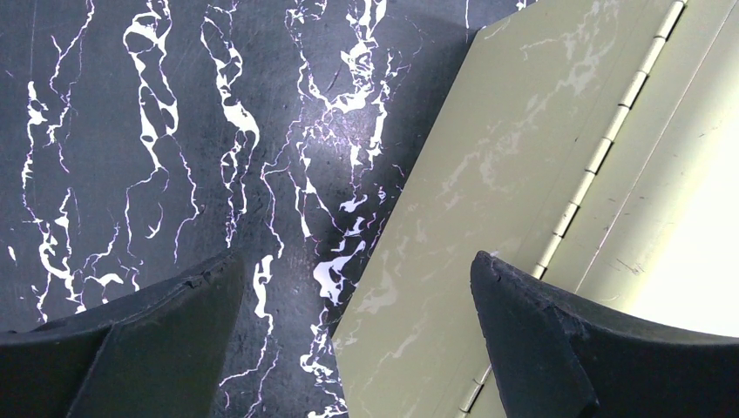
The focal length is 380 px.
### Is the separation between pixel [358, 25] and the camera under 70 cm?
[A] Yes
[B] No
A

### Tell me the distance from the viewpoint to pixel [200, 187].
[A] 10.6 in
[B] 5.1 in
A

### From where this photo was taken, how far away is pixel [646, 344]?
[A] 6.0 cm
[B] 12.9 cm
A

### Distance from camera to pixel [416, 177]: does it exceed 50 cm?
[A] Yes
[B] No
B

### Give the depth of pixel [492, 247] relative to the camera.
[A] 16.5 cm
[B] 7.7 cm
A

